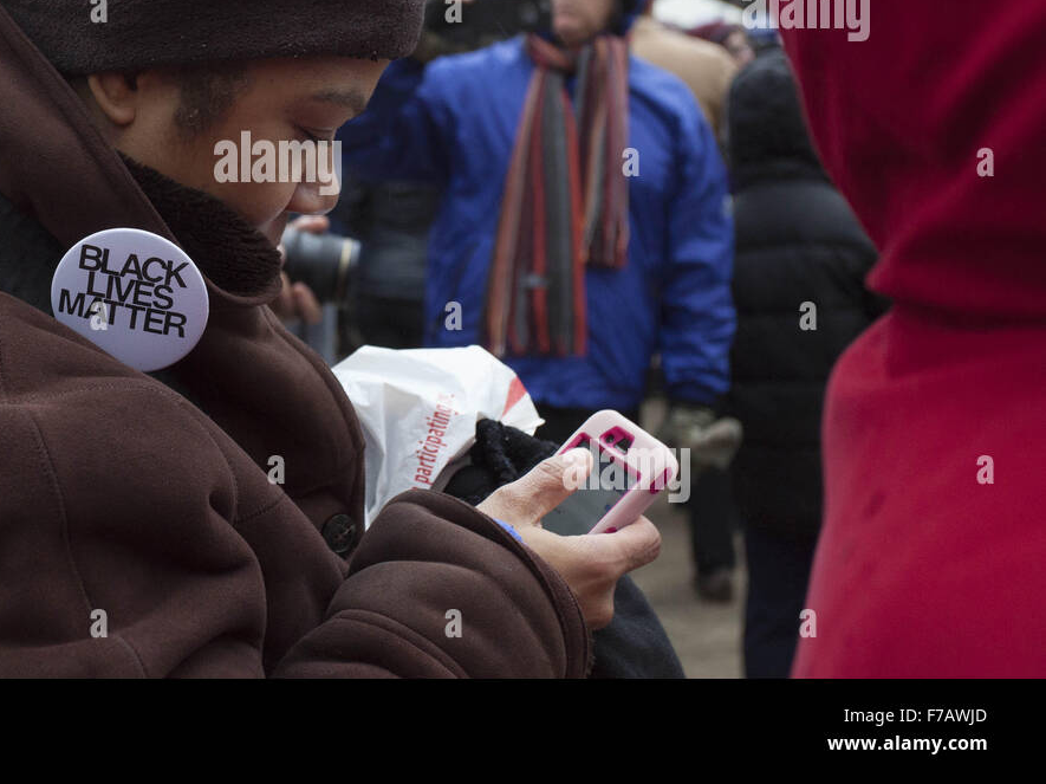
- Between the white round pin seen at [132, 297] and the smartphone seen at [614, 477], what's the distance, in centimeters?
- approx 33.2 centimeters
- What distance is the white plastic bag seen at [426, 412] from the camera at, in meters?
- 1.548 meters, roughly.
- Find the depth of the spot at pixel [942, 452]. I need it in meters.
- I'd estimate 1.250 meters.
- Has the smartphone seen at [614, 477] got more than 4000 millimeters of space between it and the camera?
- Nope
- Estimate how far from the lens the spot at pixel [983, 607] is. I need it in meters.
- Looks like 1.200 meters.
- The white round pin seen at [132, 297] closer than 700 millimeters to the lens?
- Nope
